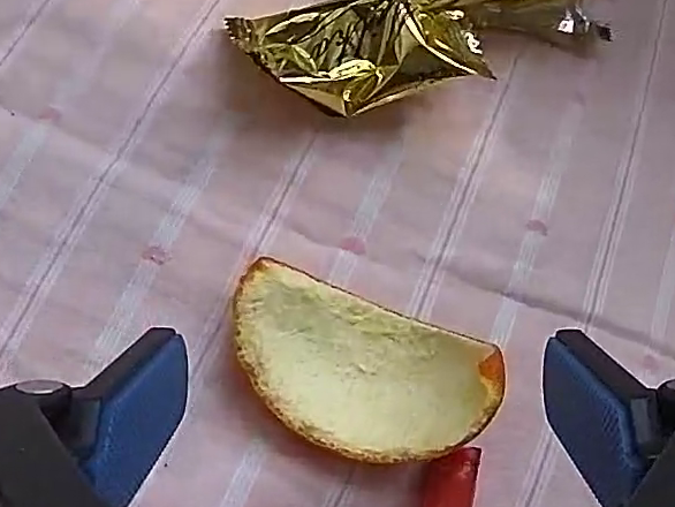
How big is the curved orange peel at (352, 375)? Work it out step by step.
Actual size ≈ 6.3 cm
Edges: (232, 329), (485, 426)
Apparent size = √((485 − 232)² + (426 − 329)²) = 271 px
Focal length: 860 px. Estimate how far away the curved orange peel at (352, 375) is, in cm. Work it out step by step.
Distance from the camera = focal length × actual size ÷ apparent size = 860 × 6.3 ÷ 271 = 20.0 cm
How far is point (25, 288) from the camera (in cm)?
20.2
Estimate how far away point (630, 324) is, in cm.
23.3
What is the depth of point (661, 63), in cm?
28.6
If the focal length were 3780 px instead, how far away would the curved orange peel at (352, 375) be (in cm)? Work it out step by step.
Distance from the camera = focal length × actual size ÷ apparent size = 3780 × 6.3 ÷ 271 = 87.9 cm
